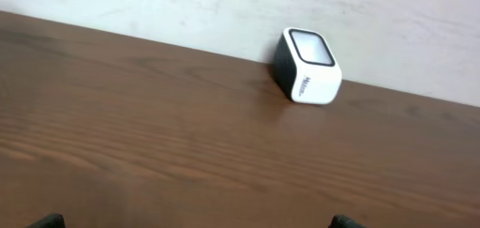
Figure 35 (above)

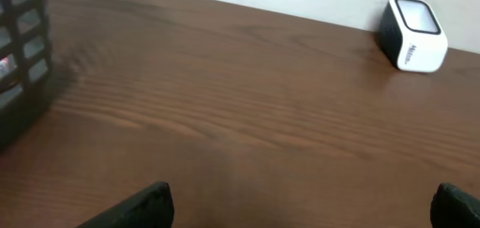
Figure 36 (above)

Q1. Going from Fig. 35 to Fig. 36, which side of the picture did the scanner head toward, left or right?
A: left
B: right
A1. B: right

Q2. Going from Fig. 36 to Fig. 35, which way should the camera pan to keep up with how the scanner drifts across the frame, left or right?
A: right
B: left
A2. B: left

